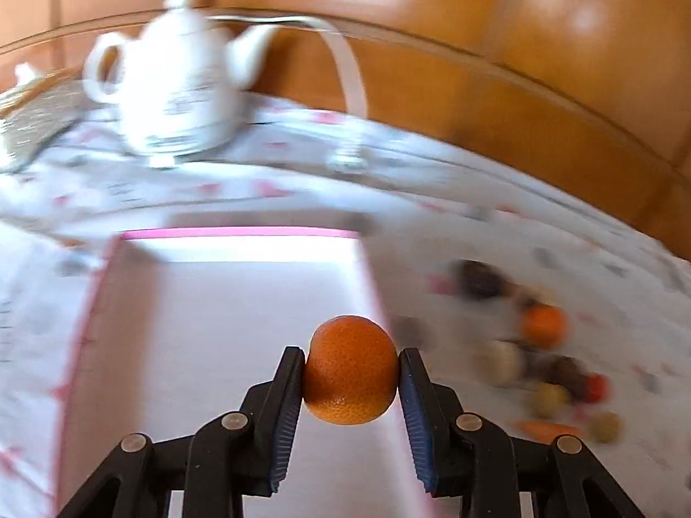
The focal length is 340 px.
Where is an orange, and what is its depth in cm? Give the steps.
Pixel: (351, 372)
Edges: (303, 370), (398, 370)
Size in the image = 398 − 303 = 95 px
Real size ≈ 3.0 cm
Depth = focal length × real size / size in the image = 340 × 3.0 / 95 = 10.7 cm
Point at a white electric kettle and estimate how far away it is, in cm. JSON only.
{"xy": [178, 97], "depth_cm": 28.7}
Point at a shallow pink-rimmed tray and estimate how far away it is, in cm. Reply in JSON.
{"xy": [193, 314], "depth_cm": 21.6}
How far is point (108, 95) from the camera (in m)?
0.302
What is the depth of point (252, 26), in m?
0.363
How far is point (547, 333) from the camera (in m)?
0.246
